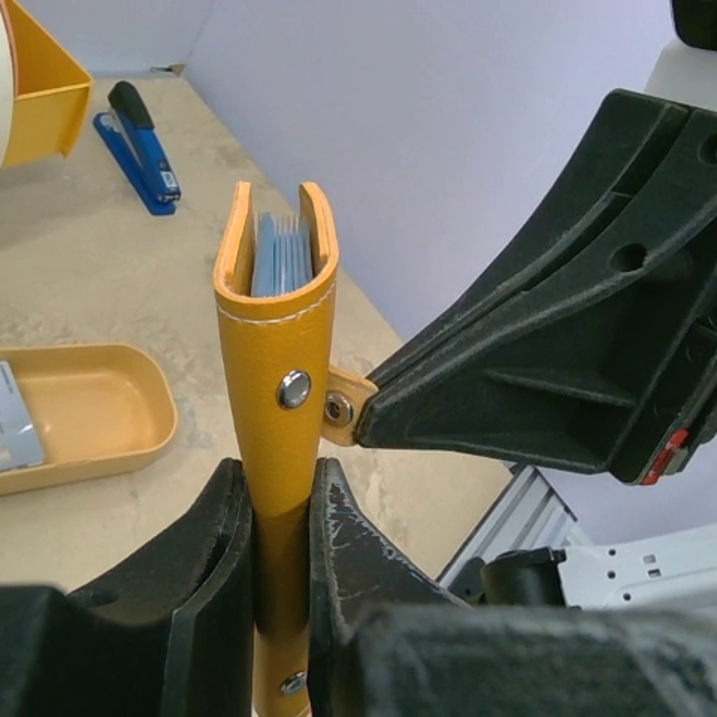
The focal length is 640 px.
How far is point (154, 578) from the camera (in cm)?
7.8
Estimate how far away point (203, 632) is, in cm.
6.4
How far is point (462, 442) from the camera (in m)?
0.18
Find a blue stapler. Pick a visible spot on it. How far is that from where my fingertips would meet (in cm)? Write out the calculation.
Where the fingertips would meet: pixel (288, 473), depth: about 14.8 cm
Blue stapler: pixel (124, 126), depth: about 70.3 cm
Forward = object depth - fingertip depth = 70.3 - 14.8 = 55.5 cm
Right of the fingertips: about -20.9 cm
Down from the fingertips: about -28.7 cm
Total distance = sqrt(forward^2 + right^2 + down^2) = sqrt(55.5^2 + (-20.9)^2 + (-28.7)^2) = 65.9 cm
